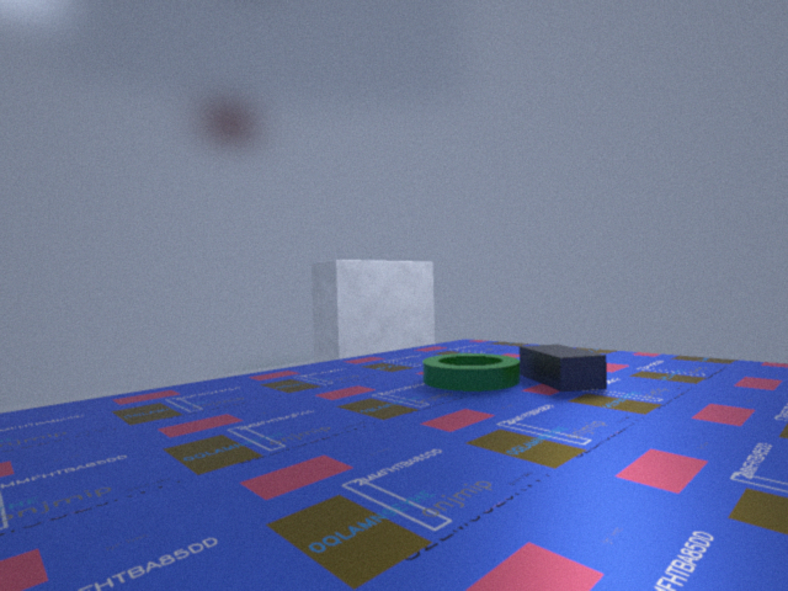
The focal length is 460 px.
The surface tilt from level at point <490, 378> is 90°.
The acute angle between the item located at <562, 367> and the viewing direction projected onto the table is 10°.
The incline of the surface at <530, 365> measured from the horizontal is 90°.
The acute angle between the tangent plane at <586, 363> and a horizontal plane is 89°.
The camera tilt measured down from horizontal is 1°.
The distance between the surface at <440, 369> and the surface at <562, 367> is 5.0 in.
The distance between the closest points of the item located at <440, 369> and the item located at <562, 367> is 0.5 in.
